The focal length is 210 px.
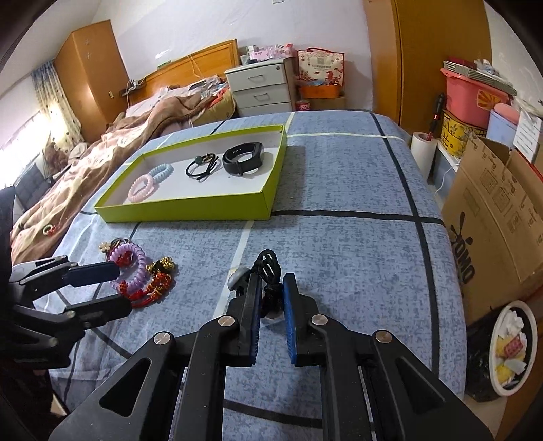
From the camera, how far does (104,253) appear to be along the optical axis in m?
0.212

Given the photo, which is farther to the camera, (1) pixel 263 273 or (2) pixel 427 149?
(2) pixel 427 149

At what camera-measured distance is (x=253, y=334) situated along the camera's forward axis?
0.074 metres

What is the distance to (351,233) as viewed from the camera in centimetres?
16.2

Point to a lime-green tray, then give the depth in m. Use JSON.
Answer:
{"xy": [190, 209], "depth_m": 0.195}

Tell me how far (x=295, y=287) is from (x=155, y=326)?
0.402 ft

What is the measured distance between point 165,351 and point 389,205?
0.199 metres

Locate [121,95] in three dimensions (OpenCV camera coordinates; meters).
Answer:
(-1.684, -1.500, 1.556)

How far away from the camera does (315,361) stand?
0.212ft

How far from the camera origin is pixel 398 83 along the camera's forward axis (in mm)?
644

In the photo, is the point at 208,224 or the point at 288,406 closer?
the point at 288,406

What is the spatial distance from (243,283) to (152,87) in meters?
2.403

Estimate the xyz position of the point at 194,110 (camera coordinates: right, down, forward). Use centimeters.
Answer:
(-43.5, -67.6, 101.2)

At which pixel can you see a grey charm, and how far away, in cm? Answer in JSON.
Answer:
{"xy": [240, 278], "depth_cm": 12.3}

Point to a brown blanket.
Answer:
(101, 163)

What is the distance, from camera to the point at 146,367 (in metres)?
0.051

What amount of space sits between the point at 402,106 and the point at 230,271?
3.422 feet

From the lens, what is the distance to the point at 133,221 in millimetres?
238

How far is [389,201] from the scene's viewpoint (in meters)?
0.176

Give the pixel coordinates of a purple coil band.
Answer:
(132,267)
